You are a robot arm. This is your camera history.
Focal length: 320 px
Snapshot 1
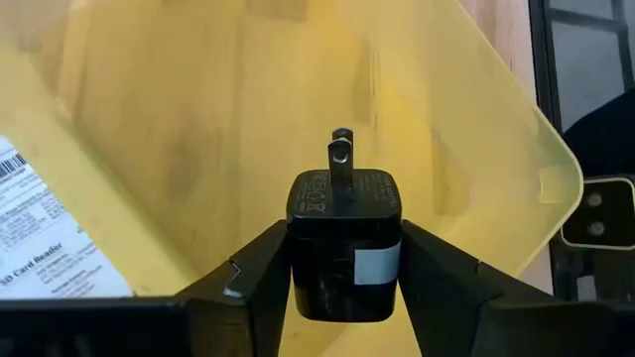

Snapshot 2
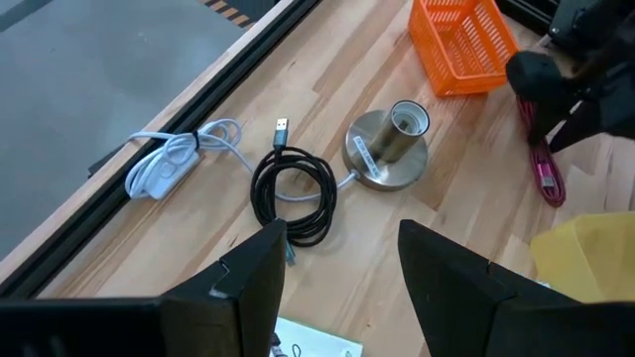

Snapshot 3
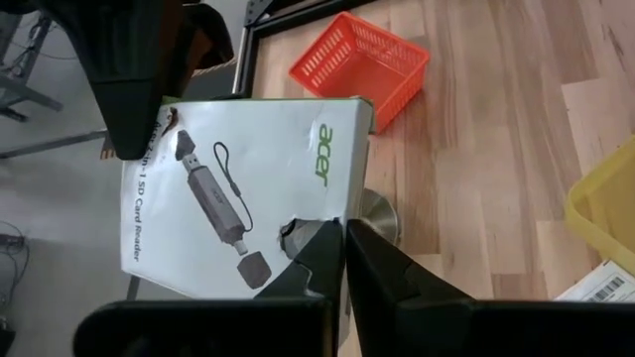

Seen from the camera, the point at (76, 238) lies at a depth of 2070 mm.
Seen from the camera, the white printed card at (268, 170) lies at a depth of 119 mm.
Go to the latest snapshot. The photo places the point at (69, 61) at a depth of 2905 mm.
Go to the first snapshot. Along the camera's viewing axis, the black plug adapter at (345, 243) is 89 mm out.
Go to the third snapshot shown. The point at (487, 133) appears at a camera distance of 354 mm.
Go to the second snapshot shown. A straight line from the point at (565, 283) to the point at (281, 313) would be 287 mm long.
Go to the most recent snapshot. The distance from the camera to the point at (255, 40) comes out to 567 mm.
